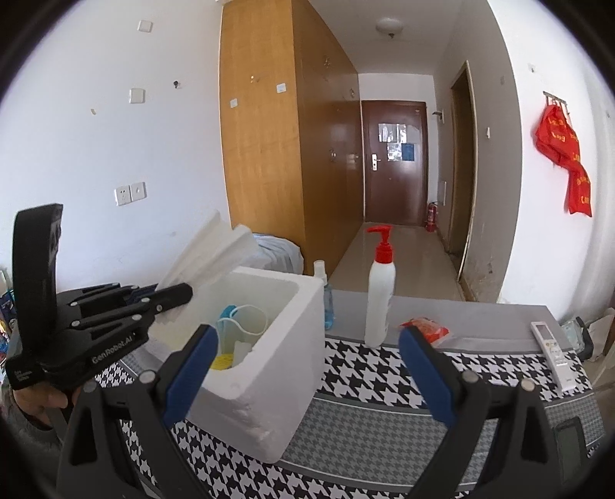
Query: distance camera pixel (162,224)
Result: Approximately 1099 mm.
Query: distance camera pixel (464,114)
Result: Approximately 1712 mm.
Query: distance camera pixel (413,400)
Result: Approximately 258 mm.
